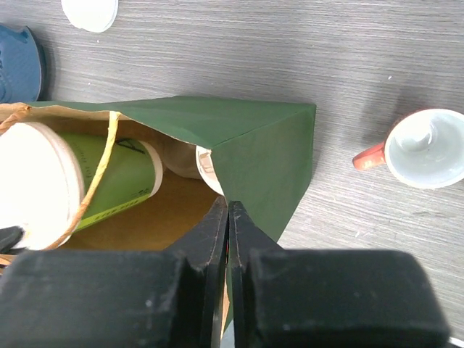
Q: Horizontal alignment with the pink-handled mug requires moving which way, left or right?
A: Right
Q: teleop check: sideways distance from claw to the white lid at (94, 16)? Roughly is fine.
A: Left: 205 millimeters
